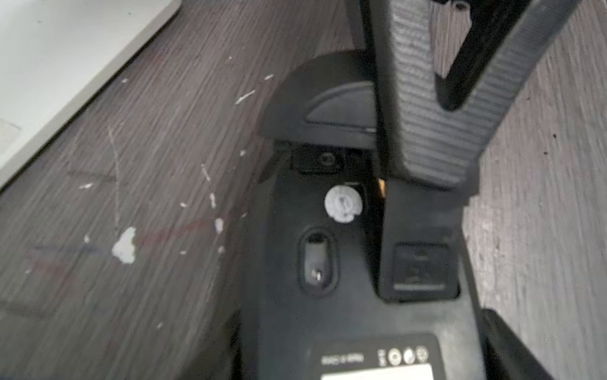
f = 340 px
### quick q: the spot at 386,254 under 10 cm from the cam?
yes

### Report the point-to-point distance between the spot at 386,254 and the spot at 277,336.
2.7 cm

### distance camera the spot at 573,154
12.5 cm

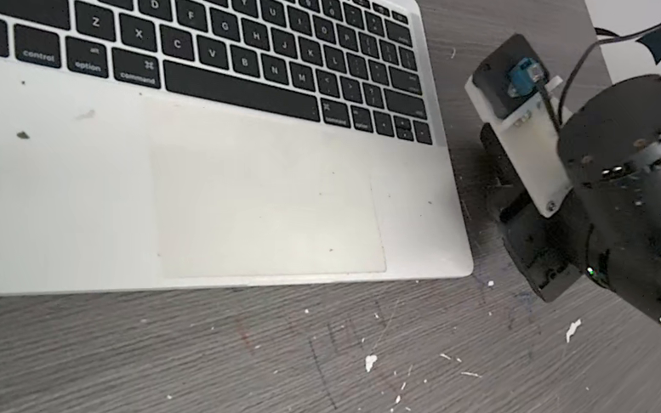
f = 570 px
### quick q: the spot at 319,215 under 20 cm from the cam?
no

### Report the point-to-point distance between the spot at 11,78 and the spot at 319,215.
15.3 cm

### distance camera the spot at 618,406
47.2 cm

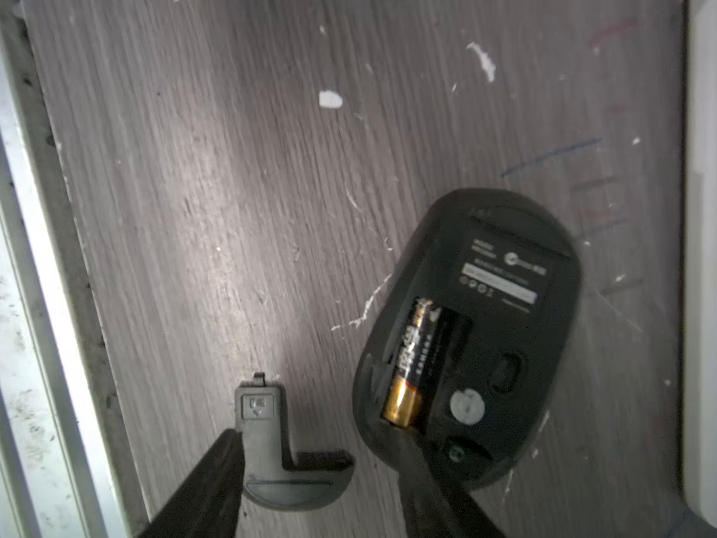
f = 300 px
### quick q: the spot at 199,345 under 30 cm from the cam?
yes

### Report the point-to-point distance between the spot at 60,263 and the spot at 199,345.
6.7 cm

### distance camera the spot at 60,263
11.4 cm

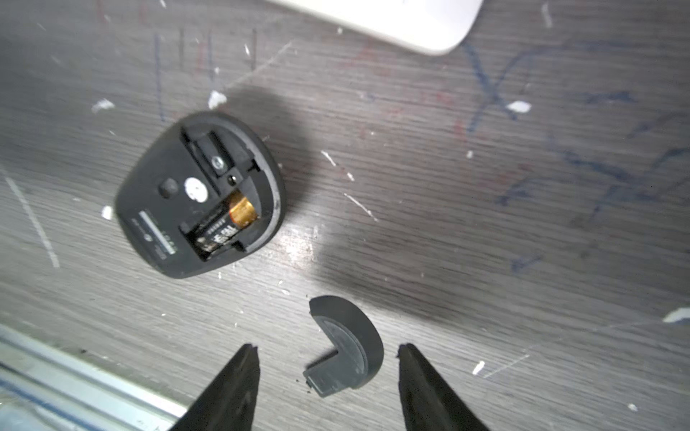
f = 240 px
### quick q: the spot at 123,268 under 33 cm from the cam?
yes

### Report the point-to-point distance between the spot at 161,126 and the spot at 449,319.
18.2 cm

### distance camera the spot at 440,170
10.8 cm

